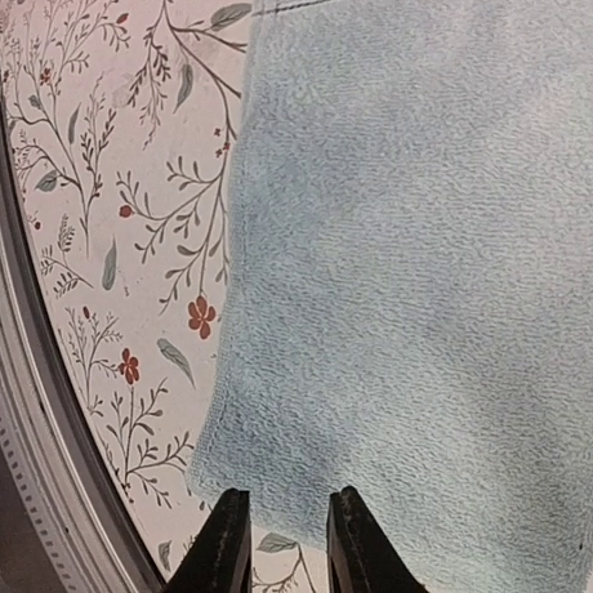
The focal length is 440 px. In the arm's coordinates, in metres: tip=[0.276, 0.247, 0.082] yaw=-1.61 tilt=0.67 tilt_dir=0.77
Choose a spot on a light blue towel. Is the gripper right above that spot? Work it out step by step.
Light blue towel: pixel (437, 331)
Where the gripper would land: (372, 430)
Gap right in the picture ≈ 0.022 m
Gap up in the picture ≈ 0.035 m
Picture right, in the arm's axes = (cos(yaw), sin(yaw)) = (cos(-1.61), sin(-1.61)) = (-0.039, -0.999)
Picture up, in the arm's axes = (-sin(yaw), cos(yaw)) = (0.999, -0.039)
Move = gap right * picture right + gap up * picture up = 0.022 * (-0.039, -0.999) + 0.035 * (0.999, -0.039) = (0.034, -0.023) m
Target = tip + move = (0.276, 0.247) + (0.034, -0.023) = (0.310, 0.224) m
Length of the move = sqrt(0.034^2 + (-0.023)^2) = 0.041 m
Lined up (within 0.02 m)? 0.041 >= 0.02, so no
